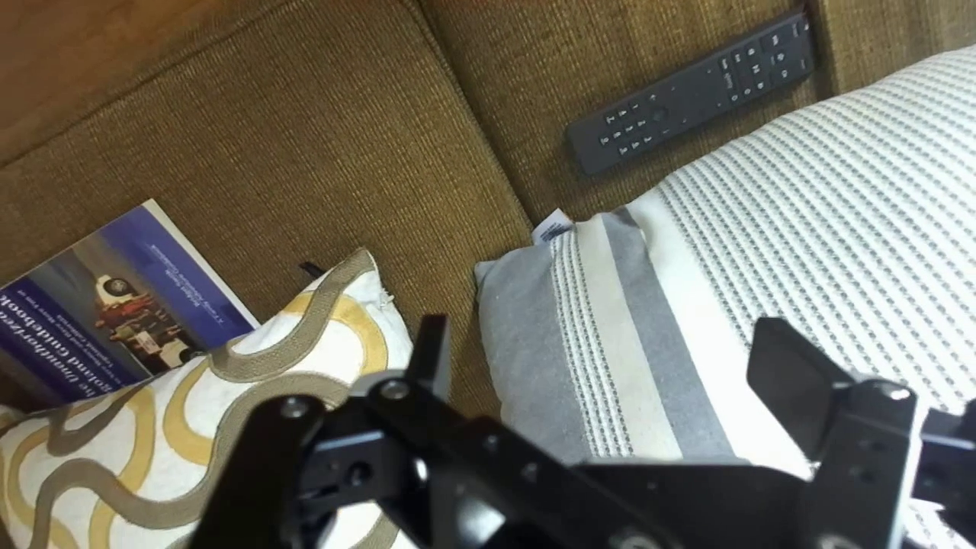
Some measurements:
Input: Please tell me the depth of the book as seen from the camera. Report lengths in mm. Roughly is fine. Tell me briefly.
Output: The depth of the book is 498 mm.
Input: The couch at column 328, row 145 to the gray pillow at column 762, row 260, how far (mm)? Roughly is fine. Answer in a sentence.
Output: A string stretched from the couch to the gray pillow at column 762, row 260 would measure 321 mm.
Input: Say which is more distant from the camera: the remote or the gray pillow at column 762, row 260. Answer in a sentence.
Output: Between the remote and the gray pillow at column 762, row 260, the greater distance from the camera belongs to the remote.
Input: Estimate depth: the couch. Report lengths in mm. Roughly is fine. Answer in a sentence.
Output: The couch has a depth from the camera of 439 mm.
